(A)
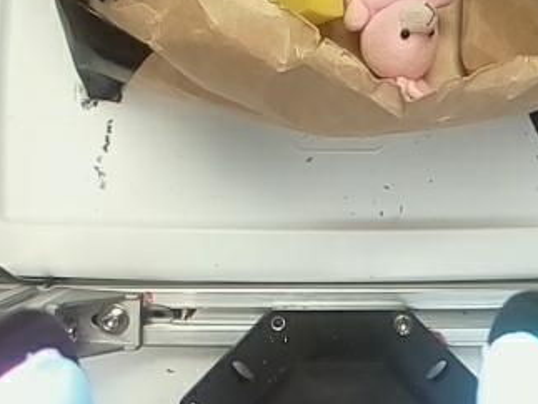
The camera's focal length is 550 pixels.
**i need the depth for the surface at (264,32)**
About 15.8 cm

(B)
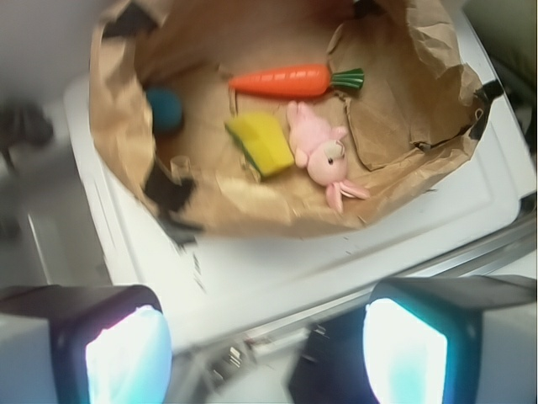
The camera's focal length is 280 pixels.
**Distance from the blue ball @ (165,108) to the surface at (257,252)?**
About 15.6 cm

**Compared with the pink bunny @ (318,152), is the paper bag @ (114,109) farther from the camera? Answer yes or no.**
No

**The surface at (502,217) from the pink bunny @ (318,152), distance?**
About 19.5 cm

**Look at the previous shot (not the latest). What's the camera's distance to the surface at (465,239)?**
About 27.5 cm

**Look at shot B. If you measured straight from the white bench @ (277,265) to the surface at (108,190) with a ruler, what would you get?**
About 18.5 cm

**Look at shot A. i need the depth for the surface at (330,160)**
About 27.7 cm

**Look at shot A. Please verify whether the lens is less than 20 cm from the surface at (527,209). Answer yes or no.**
No

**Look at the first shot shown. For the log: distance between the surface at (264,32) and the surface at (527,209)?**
About 18.3 cm

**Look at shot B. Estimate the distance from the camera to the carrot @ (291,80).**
About 25.2 cm

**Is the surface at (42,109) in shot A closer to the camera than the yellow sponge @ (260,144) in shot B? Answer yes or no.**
No

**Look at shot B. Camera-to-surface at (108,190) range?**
About 27.6 cm

